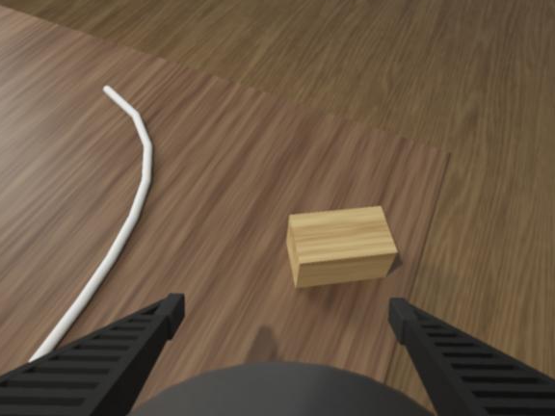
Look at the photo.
How much is the distance from the point at (378, 274) to the block at (339, 246)? Answer in a sentence.
=> It comes to 4 cm.
distance from camera to the point at (529, 208)? Answer in a sentence.
=> I'd estimate 141 cm.
In this photo, does the point at (479, 140) lie less than 310 cm from the point the shot was taken from?
=> yes
Depth to the point at (456, 3), please. Answer in a sentence.
=> That's 217 cm.
Of the two, the point at (434, 251) and the block at (339, 246), which one is farther back? Answer in a sentence.
=> The more distant is the point at (434, 251).
Give an estimate of the distance between the point at (349, 249) and the point at (456, 3). Tell me briefly.
=> Around 233 cm.
